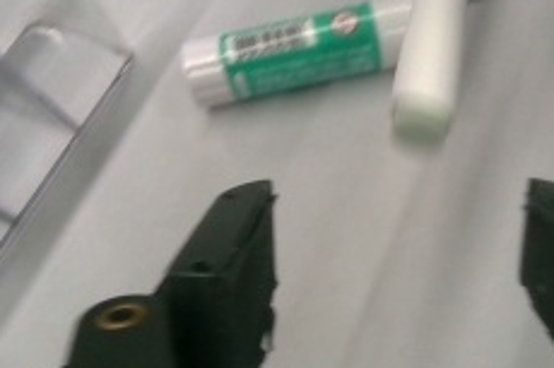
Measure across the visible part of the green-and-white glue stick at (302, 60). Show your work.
Real size ≈ 2.4 cm
Endpoints: (294, 19), (308, 84)
Size in the image = √((308 - 294)² + (84 - 19)²) = 66 px
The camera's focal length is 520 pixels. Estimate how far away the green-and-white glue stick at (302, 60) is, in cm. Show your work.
Distance = focal length × real size / size in the image = 520 × 2.4 / 66 = 18.9 cm
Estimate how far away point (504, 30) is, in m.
0.210
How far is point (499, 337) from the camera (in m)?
0.163
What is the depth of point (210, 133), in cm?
20.3
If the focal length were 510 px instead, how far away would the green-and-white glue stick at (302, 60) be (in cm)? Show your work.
Distance = focal length × real size / size in the image = 510 × 2.4 / 66 = 18.5 cm
